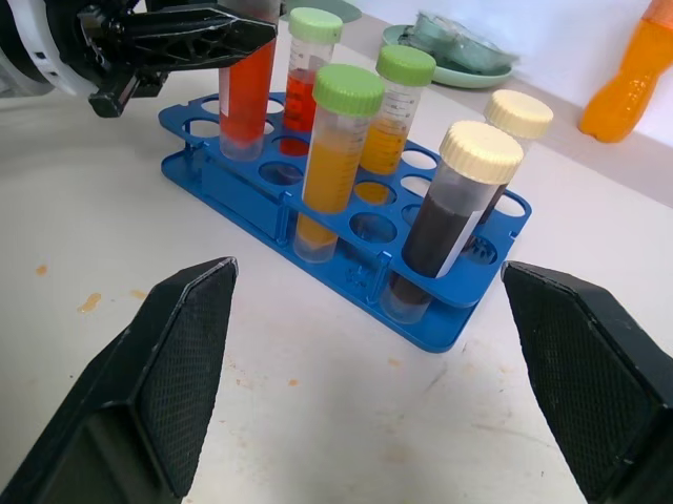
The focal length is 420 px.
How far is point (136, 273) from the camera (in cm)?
24.0
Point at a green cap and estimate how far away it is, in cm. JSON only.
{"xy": [347, 89], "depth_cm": 18.6}
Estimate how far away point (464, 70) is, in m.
0.56
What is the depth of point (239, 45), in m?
0.20
